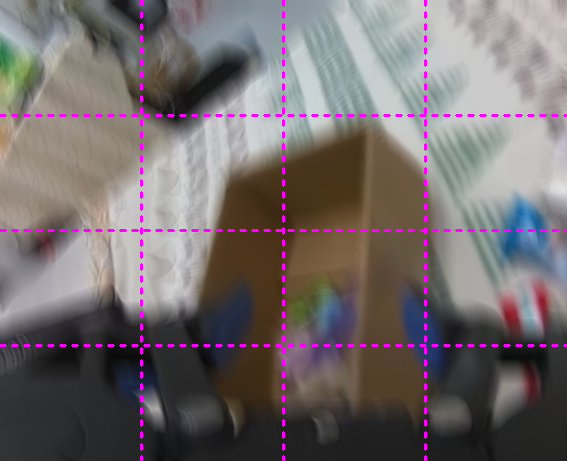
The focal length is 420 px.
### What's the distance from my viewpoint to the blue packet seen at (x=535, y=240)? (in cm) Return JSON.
{"result_cm": 23.0}

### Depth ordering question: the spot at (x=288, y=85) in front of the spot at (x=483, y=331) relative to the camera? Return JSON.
{"result": false}

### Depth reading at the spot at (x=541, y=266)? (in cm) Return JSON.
{"result_cm": 23.5}

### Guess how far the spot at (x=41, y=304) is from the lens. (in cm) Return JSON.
{"result_cm": 88.4}

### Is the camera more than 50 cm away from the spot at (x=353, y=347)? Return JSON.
{"result": false}

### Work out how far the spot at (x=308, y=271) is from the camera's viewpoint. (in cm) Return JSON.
{"result_cm": 37.9}

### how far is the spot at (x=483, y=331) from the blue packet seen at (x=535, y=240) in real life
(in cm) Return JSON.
{"result_cm": 18.5}

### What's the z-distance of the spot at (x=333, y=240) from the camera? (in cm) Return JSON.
{"result_cm": 37.6}

